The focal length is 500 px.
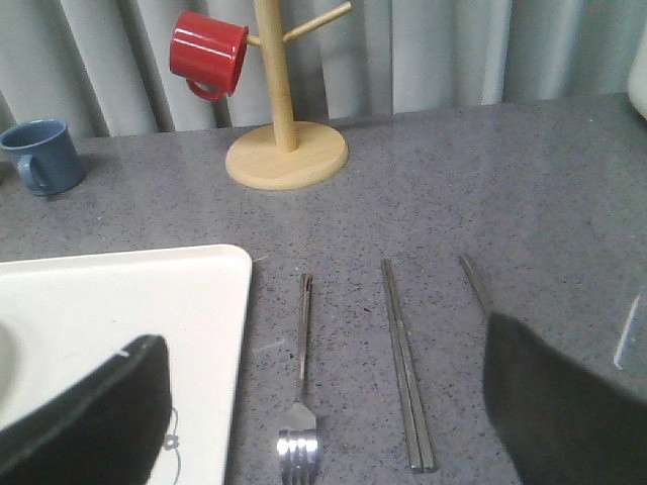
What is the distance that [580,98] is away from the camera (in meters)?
0.662

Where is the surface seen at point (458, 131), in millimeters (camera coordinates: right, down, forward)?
(172, -123, 621)

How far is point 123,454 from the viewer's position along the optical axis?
0.305ft

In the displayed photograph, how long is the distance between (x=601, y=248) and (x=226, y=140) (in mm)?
448

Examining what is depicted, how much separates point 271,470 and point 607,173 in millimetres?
444

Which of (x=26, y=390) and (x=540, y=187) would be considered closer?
(x=26, y=390)

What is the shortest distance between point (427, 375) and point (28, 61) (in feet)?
2.081

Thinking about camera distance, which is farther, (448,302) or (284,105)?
(284,105)

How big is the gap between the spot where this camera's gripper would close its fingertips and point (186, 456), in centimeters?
24.5

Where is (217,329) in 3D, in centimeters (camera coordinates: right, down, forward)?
(-8.2, 7.9, 39.7)

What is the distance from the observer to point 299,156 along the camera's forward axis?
1.916 feet

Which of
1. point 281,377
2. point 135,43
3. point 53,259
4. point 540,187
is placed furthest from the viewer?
point 135,43

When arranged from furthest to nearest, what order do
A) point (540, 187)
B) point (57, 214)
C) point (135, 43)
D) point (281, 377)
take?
point (135, 43)
point (57, 214)
point (540, 187)
point (281, 377)

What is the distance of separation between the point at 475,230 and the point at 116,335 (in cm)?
32.6

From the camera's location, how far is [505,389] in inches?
4.21

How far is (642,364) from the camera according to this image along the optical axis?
13.46 inches

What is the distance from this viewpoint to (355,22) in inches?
24.45

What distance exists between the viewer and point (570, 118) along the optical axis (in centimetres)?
62.3

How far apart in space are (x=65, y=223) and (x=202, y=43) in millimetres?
239

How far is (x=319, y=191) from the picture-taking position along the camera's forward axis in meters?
0.545

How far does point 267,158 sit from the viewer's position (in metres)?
0.589

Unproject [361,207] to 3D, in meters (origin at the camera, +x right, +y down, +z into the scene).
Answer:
(0.042, -0.024, 0.514)

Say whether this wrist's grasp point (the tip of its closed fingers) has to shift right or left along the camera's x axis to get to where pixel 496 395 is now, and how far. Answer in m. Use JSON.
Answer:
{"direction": "right", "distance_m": 0.036}

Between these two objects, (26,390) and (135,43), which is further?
(135,43)

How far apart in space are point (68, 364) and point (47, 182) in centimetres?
27.9

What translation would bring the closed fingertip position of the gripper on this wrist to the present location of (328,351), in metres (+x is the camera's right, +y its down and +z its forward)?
(0.003, 0.058, 0.256)

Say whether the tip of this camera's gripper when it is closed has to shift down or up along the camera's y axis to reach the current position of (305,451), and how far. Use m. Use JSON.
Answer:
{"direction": "down", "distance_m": 0.106}
